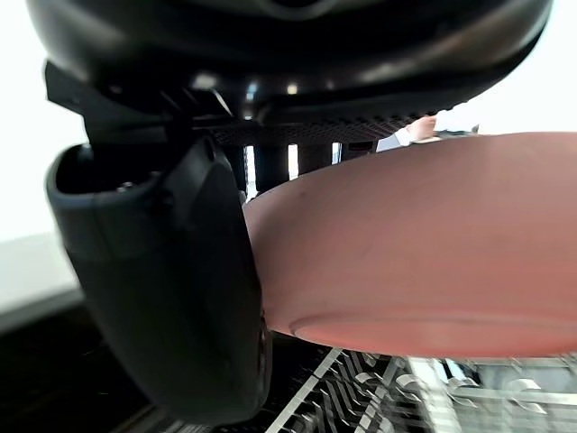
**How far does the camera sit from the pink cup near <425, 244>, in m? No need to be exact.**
~0.07 m.

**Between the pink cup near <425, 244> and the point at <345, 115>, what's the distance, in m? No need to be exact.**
~0.04 m.

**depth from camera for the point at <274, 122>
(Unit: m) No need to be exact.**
~0.06 m.

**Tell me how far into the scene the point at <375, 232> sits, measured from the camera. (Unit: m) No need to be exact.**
~0.07 m.

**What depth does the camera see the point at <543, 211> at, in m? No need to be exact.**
~0.06 m.

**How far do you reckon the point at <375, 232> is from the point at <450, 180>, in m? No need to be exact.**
~0.02 m.

